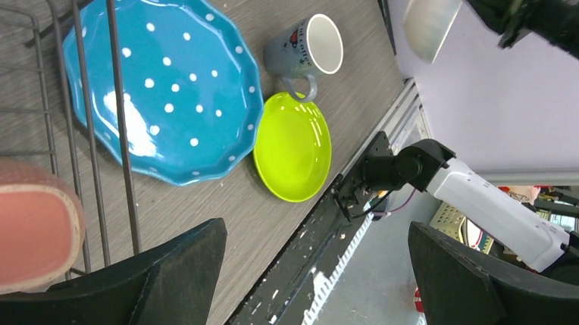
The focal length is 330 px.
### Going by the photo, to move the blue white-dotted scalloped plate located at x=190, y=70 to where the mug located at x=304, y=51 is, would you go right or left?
right

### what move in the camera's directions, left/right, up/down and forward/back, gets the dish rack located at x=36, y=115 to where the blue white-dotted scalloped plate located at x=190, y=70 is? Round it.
right: 9 centimeters; up: 7 centimeters; forward: 9 centimeters

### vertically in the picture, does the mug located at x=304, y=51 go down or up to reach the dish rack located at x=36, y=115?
down

